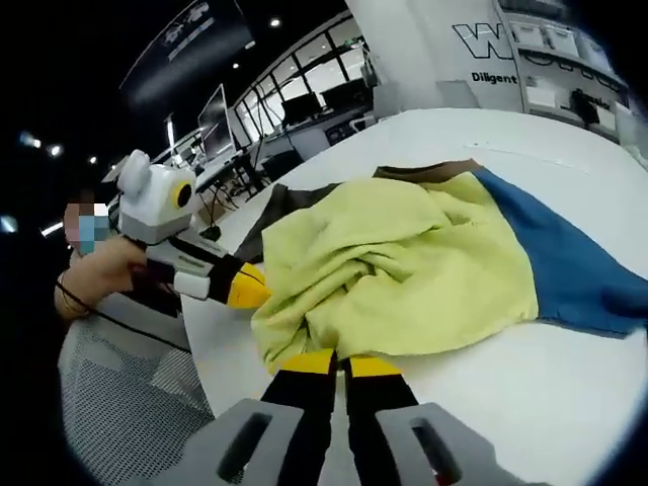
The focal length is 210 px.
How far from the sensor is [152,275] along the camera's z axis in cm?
14.6

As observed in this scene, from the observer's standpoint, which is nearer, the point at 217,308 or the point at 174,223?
the point at 174,223

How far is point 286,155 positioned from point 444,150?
7.581 ft

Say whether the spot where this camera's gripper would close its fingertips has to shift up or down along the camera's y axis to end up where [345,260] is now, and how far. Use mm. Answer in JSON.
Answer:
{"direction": "up", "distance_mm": 49}

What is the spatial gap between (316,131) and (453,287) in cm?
218.3

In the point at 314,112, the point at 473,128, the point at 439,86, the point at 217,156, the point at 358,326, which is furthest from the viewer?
the point at 314,112

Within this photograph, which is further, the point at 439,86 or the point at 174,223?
the point at 439,86

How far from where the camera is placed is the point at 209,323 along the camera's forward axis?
231mm

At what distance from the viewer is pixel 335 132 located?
193.7cm

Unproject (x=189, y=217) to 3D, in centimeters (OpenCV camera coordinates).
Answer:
(-15.2, -3.7, 18.7)

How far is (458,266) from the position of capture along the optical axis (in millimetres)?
139

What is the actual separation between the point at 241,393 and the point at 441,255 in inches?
8.02

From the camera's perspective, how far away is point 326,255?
6.54 inches

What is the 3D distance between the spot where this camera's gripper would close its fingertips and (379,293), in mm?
35

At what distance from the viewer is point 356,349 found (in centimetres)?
10.7

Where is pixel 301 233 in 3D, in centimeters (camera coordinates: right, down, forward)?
(-3.5, -2.0, 22.9)

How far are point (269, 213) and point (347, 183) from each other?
0.150 meters

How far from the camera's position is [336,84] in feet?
9.529

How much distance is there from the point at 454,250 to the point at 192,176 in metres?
0.243

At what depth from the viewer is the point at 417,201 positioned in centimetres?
21.5

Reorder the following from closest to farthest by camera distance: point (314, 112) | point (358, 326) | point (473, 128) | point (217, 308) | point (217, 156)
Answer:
point (358, 326)
point (217, 308)
point (473, 128)
point (217, 156)
point (314, 112)

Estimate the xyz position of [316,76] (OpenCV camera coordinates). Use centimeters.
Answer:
(-32.0, -329.3, 299.4)

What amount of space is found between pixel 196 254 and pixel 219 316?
0.322 feet

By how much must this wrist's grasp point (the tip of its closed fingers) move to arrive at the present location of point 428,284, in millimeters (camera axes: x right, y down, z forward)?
(52, -34, 2)

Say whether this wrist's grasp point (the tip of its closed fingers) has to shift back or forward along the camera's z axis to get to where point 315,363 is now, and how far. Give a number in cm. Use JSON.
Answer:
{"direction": "back", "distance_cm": 3.7}

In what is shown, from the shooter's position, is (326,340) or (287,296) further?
(287,296)

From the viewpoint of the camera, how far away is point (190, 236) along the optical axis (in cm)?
19.1
